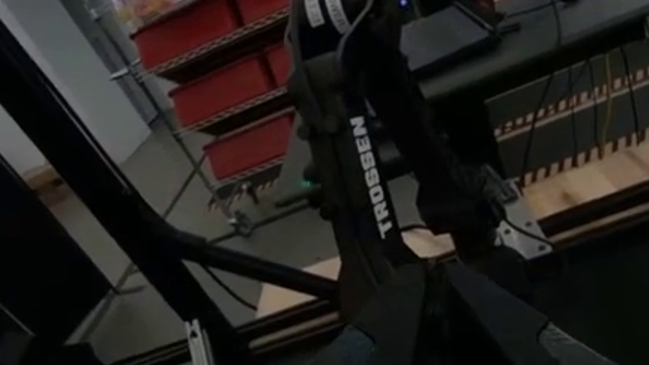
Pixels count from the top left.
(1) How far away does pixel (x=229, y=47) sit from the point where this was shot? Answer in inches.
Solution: approximately 97.7 inches
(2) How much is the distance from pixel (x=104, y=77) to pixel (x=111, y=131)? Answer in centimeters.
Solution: approximately 58.2 centimeters
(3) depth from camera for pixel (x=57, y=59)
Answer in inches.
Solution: approximately 194.8 inches
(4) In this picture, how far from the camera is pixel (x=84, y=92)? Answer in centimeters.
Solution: approximately 511.3 centimeters
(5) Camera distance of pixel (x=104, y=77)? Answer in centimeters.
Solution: approximately 538.3 centimeters
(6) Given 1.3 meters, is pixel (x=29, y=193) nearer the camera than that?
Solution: nope
